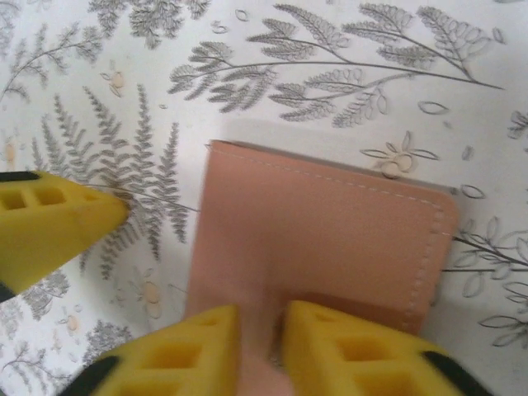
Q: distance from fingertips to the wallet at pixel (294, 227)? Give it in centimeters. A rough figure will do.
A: 3 centimeters.
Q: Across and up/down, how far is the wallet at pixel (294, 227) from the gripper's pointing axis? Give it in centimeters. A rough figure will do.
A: 1 centimeter right, 2 centimeters up.
